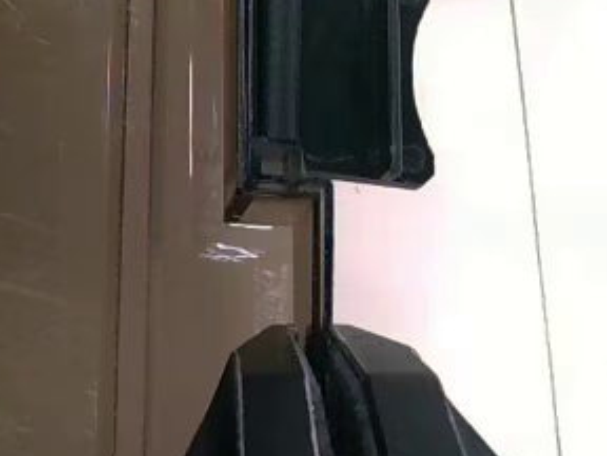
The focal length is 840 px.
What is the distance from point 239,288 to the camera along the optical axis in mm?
129

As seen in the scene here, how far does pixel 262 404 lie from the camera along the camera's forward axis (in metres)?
0.074

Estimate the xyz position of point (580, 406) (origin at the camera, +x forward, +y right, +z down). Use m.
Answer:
(0.236, 0.075, 0.049)

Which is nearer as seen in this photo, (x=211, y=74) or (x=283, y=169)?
(x=283, y=169)

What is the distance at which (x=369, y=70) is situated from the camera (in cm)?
12.1

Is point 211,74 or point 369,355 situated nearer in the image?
point 369,355

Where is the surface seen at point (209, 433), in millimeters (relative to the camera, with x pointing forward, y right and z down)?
(72, -8, 18)

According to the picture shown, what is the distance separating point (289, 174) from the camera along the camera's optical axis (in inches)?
4.26

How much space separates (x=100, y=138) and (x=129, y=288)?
24 mm

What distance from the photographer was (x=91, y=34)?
132 mm

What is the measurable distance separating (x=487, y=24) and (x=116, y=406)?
183mm

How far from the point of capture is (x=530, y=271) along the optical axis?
23.7cm

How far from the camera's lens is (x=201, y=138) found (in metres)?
0.135

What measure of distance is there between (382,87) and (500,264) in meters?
0.119

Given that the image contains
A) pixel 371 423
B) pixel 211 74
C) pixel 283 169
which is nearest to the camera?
pixel 371 423

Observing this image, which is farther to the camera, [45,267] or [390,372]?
[45,267]

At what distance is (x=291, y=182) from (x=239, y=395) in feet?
0.130

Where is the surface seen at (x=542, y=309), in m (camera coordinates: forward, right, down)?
(0.236, 0.064, 0.023)

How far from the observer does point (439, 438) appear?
2.81 inches

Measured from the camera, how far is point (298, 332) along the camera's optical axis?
0.331 ft

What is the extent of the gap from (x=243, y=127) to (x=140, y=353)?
3.6cm

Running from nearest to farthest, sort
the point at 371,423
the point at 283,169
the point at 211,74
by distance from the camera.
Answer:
the point at 371,423 < the point at 283,169 < the point at 211,74

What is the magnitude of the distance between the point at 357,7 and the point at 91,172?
4.5cm
